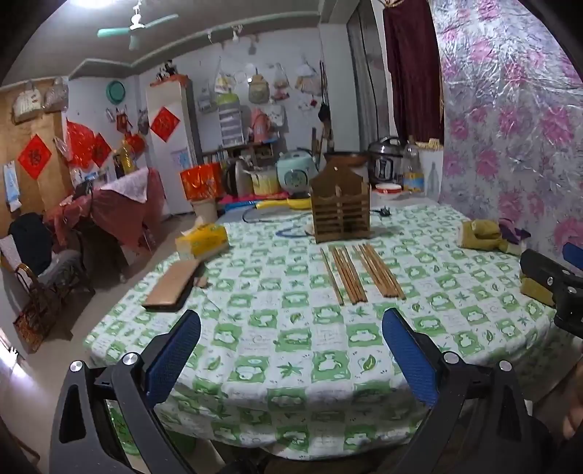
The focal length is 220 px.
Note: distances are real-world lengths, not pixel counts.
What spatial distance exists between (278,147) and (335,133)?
2.225ft

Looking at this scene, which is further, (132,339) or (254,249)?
(254,249)

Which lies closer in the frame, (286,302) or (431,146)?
(286,302)

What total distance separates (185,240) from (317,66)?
2.69 meters

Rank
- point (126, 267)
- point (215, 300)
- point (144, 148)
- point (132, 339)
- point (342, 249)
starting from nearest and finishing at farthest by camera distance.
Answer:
point (132, 339)
point (215, 300)
point (342, 249)
point (126, 267)
point (144, 148)

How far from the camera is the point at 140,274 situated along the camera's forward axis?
5.310 feet

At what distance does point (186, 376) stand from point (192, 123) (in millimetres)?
2964

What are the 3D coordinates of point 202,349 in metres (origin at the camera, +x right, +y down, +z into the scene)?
(-0.120, 0.135, 0.259)

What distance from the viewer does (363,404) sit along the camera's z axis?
181 mm

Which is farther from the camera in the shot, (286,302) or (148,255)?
(148,255)

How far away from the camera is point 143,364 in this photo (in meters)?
0.06

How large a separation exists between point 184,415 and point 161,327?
0.16 metres

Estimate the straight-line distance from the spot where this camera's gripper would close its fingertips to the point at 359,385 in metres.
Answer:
0.14

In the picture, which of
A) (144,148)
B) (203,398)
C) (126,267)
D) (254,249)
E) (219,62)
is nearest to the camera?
(203,398)

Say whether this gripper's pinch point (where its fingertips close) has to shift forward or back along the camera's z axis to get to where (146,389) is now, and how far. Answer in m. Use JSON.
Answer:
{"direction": "back", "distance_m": 0.076}

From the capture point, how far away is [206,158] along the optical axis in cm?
255.5

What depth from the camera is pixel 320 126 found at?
93.43 inches

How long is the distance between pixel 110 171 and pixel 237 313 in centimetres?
282.2

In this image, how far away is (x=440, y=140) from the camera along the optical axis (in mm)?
747

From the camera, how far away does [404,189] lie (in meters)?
1.04

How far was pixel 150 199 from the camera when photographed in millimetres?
1647

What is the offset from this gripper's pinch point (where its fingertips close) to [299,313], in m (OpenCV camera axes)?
(0.011, 0.065, 0.202)

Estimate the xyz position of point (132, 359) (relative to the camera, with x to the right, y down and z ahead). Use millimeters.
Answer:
(-61, 42, 61)

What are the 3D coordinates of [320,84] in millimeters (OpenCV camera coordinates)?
(328, -1937, 2122)

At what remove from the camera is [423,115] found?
905 millimetres

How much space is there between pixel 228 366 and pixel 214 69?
10.486ft

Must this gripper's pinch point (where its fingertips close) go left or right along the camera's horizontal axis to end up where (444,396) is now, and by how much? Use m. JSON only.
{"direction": "right", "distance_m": 0.047}
